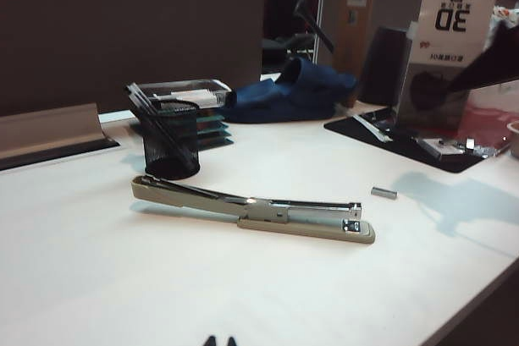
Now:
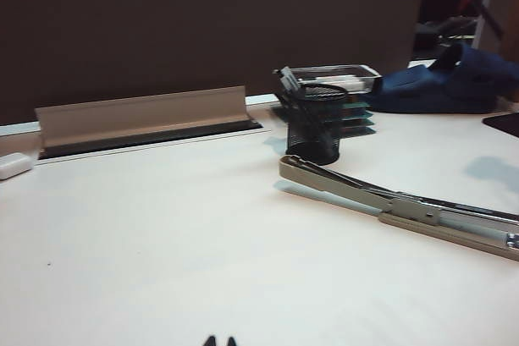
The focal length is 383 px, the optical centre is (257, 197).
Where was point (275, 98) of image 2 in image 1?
[132, 114]
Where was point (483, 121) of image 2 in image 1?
[324, 126]
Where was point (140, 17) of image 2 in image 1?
out of view
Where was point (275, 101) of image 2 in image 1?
[132, 117]
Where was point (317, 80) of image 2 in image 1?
[171, 96]
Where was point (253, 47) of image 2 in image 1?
[101, 63]
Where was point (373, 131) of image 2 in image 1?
[231, 142]
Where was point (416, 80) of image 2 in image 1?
[265, 93]
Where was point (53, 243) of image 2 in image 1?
out of view
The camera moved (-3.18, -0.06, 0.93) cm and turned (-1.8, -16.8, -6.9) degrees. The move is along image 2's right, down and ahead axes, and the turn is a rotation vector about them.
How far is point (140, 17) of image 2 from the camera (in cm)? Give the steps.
Match in image 1: out of view, so can't triangulate
Depth ≈ 66.1 cm
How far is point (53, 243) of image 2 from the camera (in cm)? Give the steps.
Match in image 1: out of view, so can't triangulate
Depth ≈ 41.6 cm
